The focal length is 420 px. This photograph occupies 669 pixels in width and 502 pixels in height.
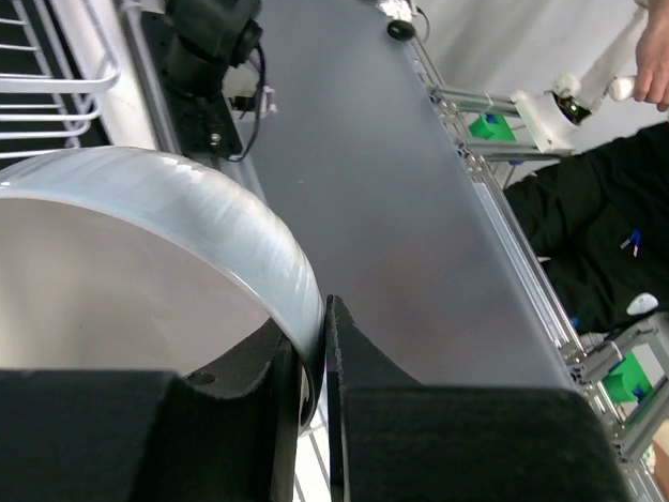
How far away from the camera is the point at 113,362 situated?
0.508 feet

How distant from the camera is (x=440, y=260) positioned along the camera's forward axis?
599mm

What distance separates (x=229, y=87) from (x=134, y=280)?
16.59 inches

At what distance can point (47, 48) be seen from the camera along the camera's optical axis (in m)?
0.359

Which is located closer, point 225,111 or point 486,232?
point 225,111

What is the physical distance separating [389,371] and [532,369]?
61.7 centimetres

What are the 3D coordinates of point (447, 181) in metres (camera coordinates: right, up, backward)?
(0.188, 0.115, -0.694)

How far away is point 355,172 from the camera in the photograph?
0.580m

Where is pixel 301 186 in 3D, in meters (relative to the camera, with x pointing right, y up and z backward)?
(-0.041, 0.079, -0.515)

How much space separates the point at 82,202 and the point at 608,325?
2.975 ft

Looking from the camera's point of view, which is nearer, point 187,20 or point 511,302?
point 187,20

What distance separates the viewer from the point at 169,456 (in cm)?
3.0

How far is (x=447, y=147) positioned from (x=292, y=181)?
1.159ft

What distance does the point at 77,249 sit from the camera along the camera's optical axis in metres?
0.137

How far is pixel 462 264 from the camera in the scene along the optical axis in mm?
623

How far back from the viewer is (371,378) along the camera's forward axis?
77 mm

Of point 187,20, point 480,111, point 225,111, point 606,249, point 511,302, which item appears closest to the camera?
point 187,20

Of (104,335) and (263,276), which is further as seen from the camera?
(104,335)

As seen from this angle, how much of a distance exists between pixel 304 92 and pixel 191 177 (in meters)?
0.531

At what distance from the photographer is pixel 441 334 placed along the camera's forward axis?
0.539m

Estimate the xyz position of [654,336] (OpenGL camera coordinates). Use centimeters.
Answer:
(60.5, -16.2, -78.4)

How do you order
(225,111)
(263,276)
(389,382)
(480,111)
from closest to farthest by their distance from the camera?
(389,382)
(263,276)
(225,111)
(480,111)

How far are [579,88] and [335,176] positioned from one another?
631 millimetres
